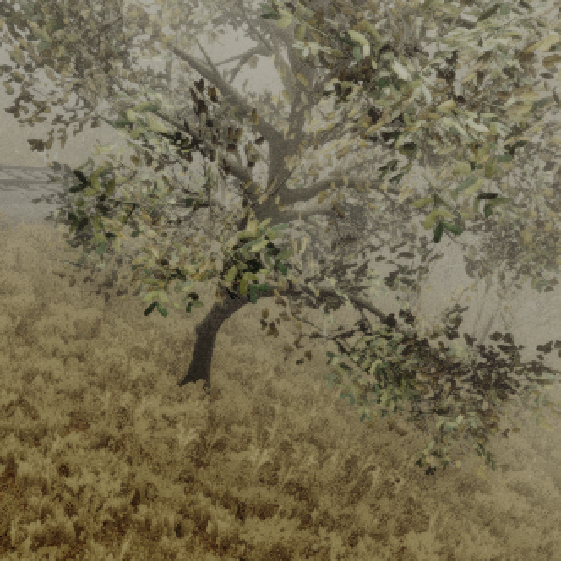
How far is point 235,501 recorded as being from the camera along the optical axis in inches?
252

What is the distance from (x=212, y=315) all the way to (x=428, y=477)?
4.53m

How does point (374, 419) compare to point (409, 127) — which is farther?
point (374, 419)

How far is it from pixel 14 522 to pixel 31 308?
5.59 m

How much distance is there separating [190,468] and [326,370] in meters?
4.78

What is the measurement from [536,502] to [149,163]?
8.38 m

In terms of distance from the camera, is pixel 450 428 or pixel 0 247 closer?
pixel 450 428

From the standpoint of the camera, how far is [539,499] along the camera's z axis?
9.02m

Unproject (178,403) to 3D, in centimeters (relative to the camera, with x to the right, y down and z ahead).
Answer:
(-156, 190, 795)

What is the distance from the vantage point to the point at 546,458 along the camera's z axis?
11291mm

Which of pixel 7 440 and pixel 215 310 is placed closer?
pixel 7 440

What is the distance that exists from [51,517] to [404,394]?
4.64 metres

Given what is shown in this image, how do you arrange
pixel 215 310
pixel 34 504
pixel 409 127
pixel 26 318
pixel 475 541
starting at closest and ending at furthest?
1. pixel 409 127
2. pixel 34 504
3. pixel 475 541
4. pixel 215 310
5. pixel 26 318

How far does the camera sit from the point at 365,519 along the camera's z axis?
630 centimetres

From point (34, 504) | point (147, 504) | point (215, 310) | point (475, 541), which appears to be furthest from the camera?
point (215, 310)

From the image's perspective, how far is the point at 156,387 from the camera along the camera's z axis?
8.05m

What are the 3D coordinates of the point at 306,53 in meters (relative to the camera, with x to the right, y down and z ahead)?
(0.22, -1.89, 5.13)

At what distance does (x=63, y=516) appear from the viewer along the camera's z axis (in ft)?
16.6

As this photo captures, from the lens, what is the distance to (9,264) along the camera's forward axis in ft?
37.5

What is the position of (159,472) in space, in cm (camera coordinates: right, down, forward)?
(-150, 240, 635)

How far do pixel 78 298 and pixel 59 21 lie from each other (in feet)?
18.1

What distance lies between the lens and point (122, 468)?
6.18 metres

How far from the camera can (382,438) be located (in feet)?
28.1
